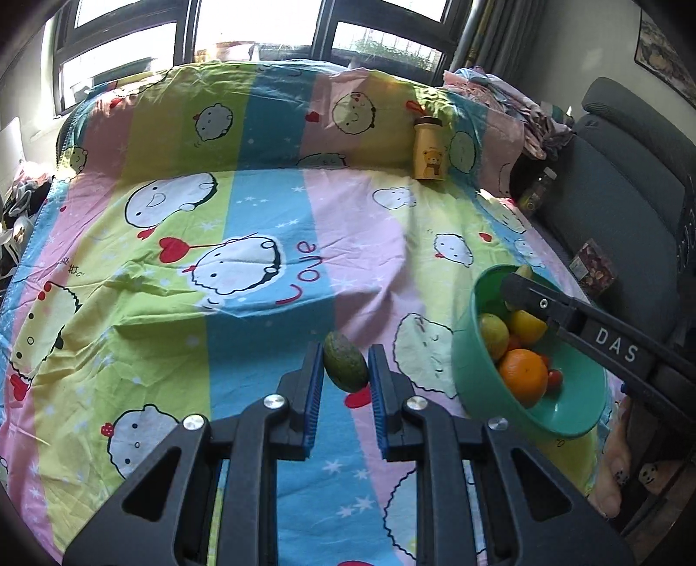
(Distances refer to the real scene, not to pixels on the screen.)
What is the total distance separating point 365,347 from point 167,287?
8.45 inches

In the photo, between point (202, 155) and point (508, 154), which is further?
point (508, 154)

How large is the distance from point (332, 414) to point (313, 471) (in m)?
0.05

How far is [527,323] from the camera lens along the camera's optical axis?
26.0 centimetres

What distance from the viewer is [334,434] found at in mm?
193

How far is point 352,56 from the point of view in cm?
92.5

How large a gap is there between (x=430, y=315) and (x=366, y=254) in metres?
0.10

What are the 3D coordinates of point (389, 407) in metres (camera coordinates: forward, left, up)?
(0.076, -0.013, -0.039)

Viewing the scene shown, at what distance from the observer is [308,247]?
0.31 m

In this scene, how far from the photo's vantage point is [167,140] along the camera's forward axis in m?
0.37

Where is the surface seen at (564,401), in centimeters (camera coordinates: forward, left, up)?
(21.4, -25.6, -14.0)

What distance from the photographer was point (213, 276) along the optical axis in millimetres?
247

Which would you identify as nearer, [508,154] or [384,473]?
[384,473]

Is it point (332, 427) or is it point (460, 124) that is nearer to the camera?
point (332, 427)

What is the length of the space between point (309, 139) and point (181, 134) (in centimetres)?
25.5

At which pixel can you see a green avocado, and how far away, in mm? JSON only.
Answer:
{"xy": [346, 361], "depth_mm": 110}

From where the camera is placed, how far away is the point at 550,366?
25.9cm

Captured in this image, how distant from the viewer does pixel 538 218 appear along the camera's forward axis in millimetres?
639
